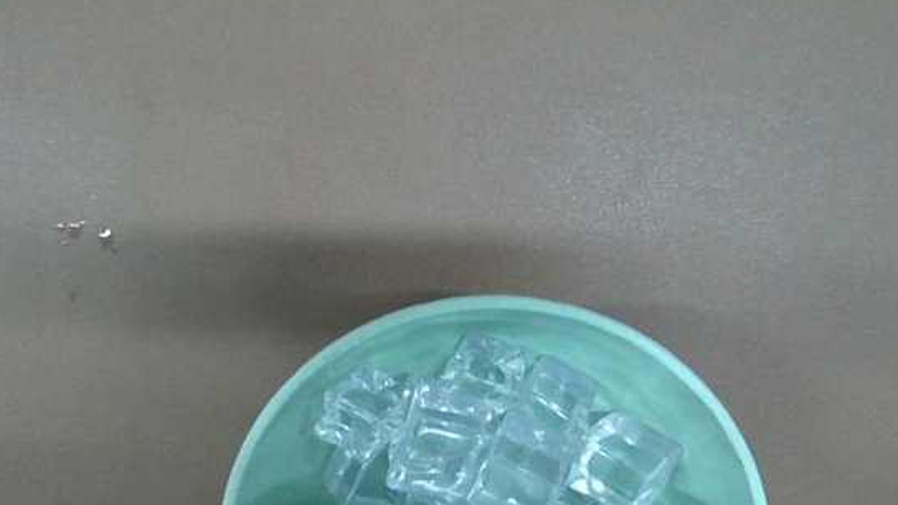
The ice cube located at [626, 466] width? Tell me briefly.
Somewhere near 0.024 metres.
